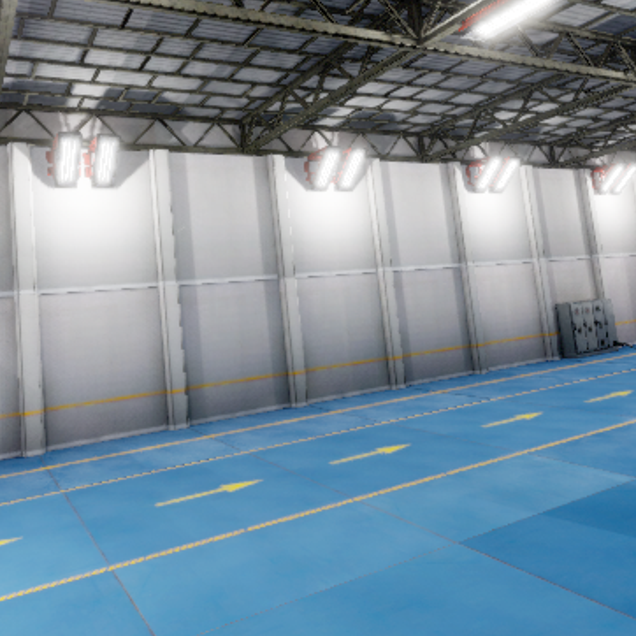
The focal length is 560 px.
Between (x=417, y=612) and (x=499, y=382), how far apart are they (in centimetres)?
1483

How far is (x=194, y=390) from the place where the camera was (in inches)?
638

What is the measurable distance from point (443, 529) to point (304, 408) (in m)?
9.46

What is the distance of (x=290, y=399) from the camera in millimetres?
17993

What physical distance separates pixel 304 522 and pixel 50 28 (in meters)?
10.2

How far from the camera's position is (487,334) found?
23.1 meters

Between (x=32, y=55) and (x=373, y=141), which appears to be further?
(x=373, y=141)

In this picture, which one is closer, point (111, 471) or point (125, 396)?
point (111, 471)

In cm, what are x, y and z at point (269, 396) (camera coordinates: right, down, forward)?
(-159, 232, 1763)

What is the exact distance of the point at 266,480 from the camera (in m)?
10.9

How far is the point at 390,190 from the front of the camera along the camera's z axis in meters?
20.7

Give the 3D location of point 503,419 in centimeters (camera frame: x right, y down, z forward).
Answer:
(431, 232, 1498)

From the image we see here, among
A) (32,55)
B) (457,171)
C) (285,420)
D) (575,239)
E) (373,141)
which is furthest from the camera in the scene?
(575,239)

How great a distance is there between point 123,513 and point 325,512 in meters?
3.33

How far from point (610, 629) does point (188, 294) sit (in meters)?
12.4

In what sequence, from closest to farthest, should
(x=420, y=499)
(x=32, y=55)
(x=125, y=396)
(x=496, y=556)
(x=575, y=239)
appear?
(x=496, y=556) < (x=420, y=499) < (x=32, y=55) < (x=125, y=396) < (x=575, y=239)

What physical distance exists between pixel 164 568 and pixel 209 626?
1.55 m

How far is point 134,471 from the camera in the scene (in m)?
11.8

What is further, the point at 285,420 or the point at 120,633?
the point at 285,420

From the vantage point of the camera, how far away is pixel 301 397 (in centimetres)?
1801

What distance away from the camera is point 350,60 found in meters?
13.7

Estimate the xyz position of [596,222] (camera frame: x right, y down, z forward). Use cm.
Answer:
(1201, -444, 2696)

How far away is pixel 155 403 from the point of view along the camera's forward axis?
1555cm
